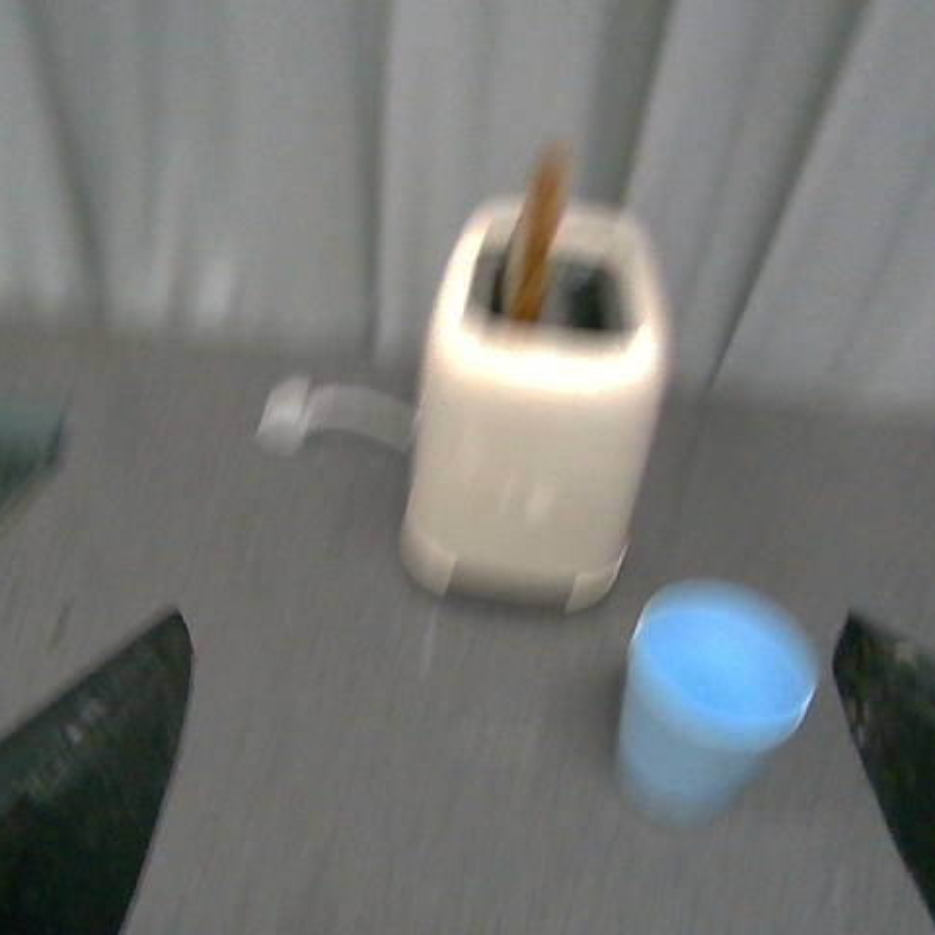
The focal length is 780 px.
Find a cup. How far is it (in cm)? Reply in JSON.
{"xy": [719, 661], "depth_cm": 38.7}
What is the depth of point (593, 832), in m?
0.362
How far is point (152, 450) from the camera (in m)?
0.567
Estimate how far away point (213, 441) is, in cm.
57.9
